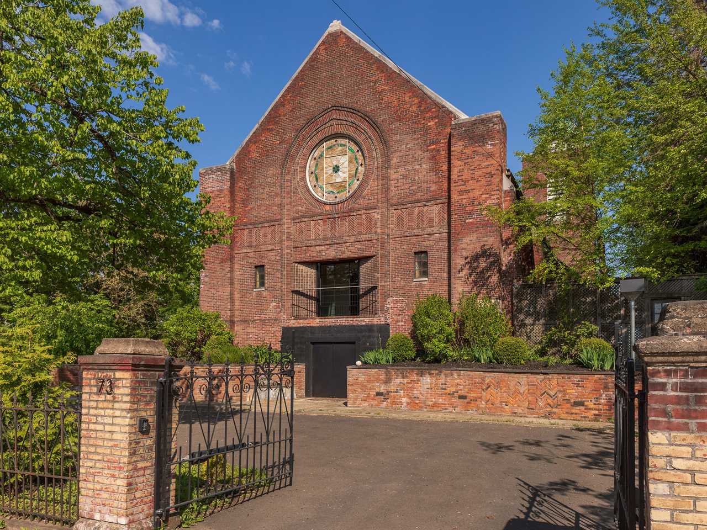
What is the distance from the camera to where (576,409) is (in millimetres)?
13789

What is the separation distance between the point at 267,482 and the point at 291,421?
86 centimetres

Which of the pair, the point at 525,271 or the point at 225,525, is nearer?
the point at 225,525

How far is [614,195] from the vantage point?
15586 millimetres

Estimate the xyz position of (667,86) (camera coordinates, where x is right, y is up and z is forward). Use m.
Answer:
(9.02, 5.12, 15.70)

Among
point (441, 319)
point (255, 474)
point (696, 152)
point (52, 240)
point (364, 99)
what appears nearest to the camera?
point (255, 474)

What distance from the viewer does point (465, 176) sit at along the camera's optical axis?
1842 centimetres

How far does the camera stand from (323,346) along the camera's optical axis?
20656 mm

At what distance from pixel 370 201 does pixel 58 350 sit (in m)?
12.7

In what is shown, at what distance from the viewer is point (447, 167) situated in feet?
62.5

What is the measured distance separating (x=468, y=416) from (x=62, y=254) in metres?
10.4

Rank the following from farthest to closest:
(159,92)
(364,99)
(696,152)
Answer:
(364,99) → (696,152) → (159,92)

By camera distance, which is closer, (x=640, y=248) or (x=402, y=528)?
(x=402, y=528)

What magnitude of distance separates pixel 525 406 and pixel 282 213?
39.8 ft

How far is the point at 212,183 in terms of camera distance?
23578 millimetres

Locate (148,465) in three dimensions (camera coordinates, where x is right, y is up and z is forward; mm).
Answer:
(-2062, -2012, 5488)

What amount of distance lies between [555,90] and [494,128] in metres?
2.23

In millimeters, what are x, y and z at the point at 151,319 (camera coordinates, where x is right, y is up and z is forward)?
(-10345, -2808, 27906)

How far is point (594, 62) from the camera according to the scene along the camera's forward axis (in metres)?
19.2

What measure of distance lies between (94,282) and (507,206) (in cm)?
1887

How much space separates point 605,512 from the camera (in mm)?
6309

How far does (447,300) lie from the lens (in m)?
18.5

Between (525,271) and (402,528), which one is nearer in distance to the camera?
(402,528)
